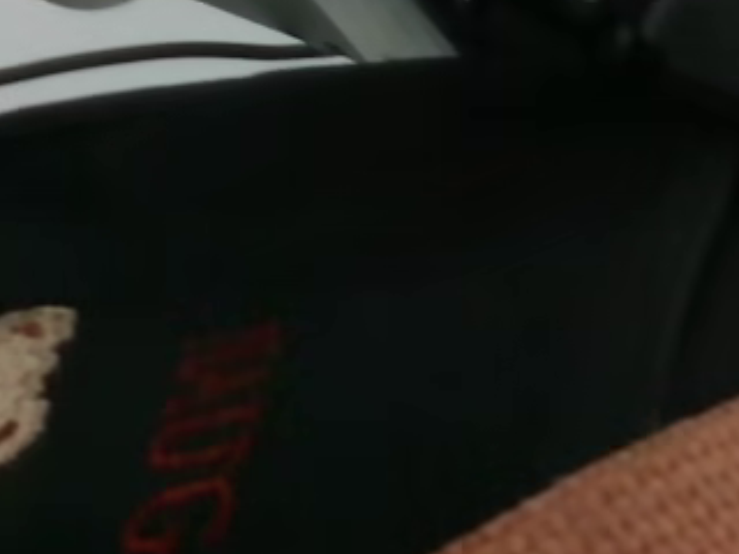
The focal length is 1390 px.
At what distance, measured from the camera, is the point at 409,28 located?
0.19m

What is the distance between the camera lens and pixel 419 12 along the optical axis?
0.19 m

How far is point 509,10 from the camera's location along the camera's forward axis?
0.567 ft

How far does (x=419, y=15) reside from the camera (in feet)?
0.61

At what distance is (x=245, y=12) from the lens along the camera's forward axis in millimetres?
229

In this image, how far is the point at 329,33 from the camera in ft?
0.70

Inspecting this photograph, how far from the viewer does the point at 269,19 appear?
227 millimetres

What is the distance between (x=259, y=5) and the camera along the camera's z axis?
0.22 m

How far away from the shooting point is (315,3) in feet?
0.68
